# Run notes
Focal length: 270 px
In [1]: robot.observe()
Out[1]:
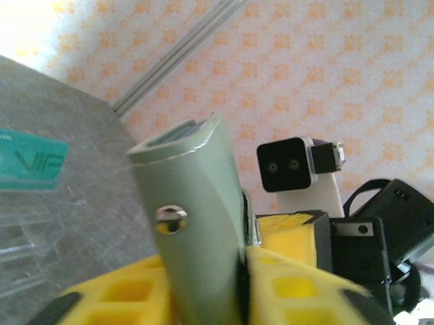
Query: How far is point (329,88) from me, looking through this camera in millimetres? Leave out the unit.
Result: 713
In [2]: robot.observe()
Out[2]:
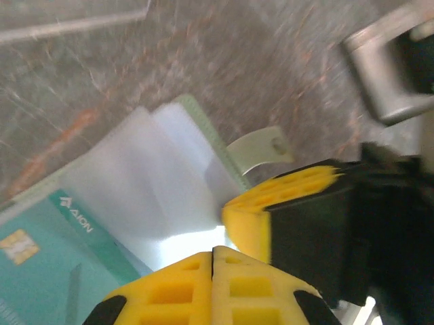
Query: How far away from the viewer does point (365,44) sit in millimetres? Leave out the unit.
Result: 96
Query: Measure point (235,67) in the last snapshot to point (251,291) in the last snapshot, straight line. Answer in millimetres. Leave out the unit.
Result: 154
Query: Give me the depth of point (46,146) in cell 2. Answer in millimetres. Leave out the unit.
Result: 119
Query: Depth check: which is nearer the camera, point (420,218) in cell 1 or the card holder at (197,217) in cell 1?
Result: card holder at (197,217) in cell 1
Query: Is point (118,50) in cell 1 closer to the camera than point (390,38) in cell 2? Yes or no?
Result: No
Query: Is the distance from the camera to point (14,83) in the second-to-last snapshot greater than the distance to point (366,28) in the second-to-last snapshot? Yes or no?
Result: No
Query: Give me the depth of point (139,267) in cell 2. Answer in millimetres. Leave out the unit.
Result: 122
